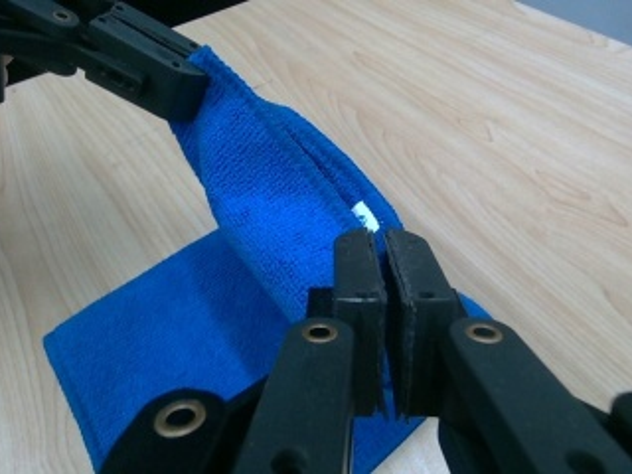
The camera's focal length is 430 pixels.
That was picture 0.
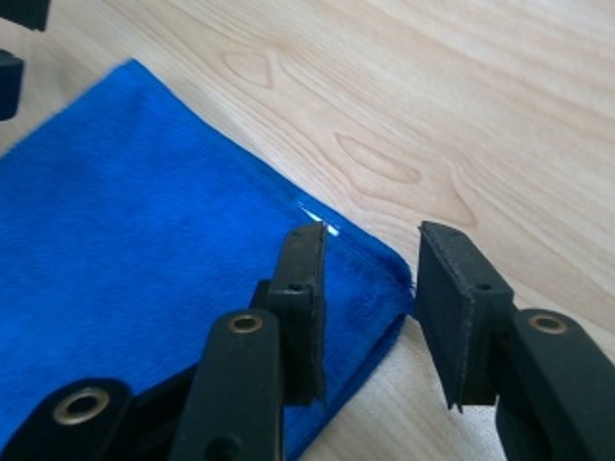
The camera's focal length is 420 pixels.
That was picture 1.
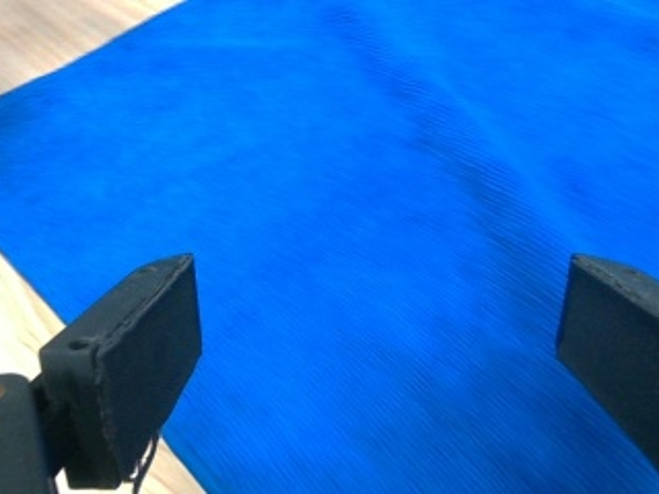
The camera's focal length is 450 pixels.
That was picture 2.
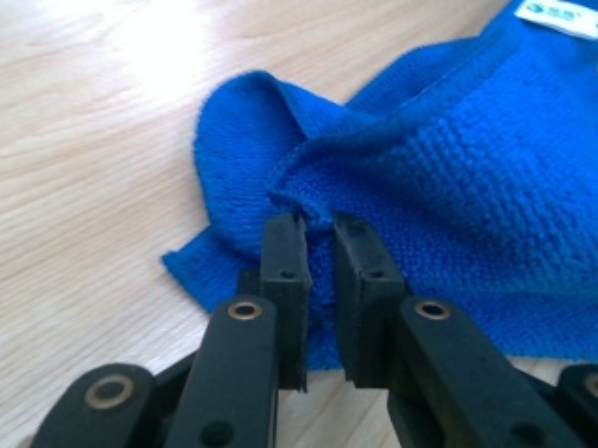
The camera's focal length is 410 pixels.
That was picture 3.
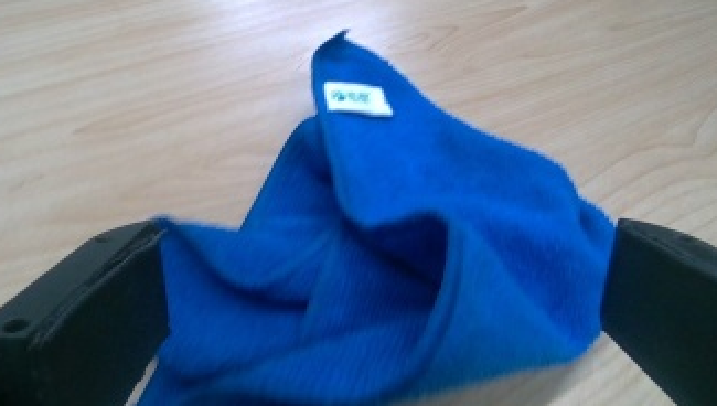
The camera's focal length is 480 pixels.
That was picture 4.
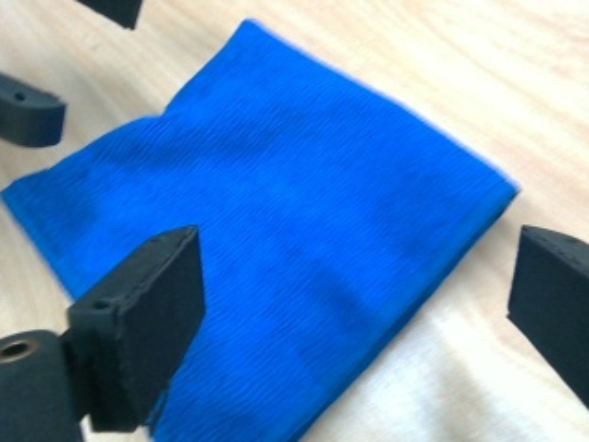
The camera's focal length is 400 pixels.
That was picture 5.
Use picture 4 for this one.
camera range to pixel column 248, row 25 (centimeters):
31.9
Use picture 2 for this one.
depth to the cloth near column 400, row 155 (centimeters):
16.9
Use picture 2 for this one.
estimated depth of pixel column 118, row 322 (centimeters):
7.0
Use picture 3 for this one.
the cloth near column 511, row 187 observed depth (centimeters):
10.5
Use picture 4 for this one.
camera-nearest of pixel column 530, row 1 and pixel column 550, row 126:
pixel column 550, row 126
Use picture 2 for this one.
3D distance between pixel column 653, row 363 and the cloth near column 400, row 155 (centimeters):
11.6
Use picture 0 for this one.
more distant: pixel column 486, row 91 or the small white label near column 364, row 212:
pixel column 486, row 91
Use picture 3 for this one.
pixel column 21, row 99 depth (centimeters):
14.5
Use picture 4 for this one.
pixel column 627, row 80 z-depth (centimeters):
32.0
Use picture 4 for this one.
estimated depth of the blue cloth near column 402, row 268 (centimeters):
18.3
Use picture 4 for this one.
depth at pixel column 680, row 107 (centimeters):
30.7
